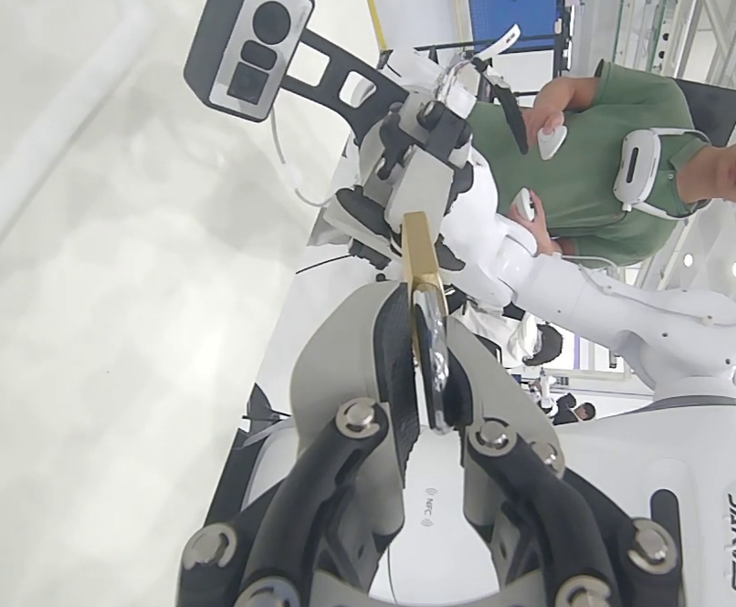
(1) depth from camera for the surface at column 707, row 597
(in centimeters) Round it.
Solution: 29
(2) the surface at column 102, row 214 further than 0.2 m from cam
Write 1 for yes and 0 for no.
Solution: 1
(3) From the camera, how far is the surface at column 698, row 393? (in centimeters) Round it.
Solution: 44
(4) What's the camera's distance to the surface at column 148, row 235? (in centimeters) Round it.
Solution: 38
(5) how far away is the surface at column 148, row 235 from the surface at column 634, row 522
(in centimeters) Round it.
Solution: 40
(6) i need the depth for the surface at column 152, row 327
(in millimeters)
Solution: 388
